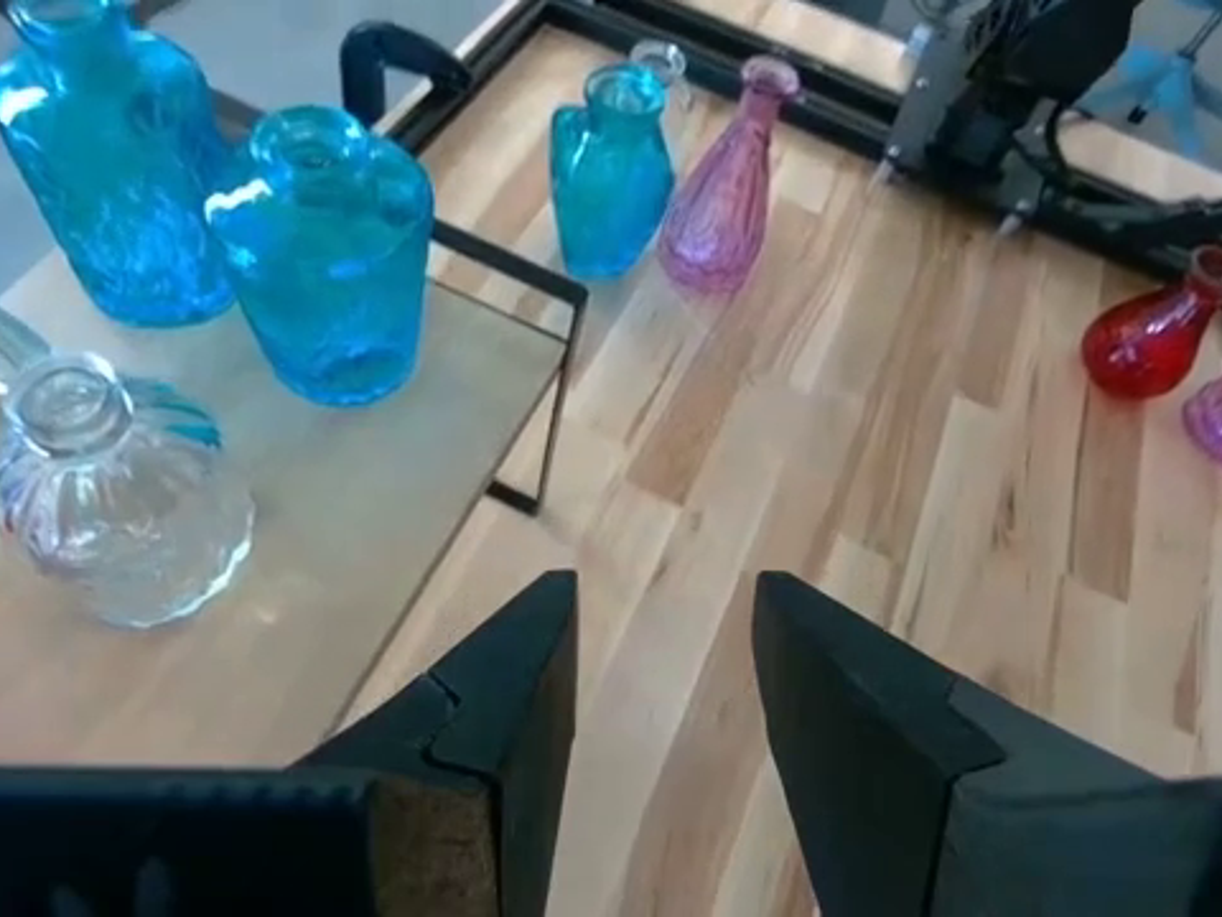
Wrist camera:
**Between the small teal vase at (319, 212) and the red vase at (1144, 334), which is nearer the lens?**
The small teal vase

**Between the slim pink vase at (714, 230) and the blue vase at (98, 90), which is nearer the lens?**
The blue vase

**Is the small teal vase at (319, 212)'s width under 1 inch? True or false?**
False

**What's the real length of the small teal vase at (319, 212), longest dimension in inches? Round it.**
4 inches

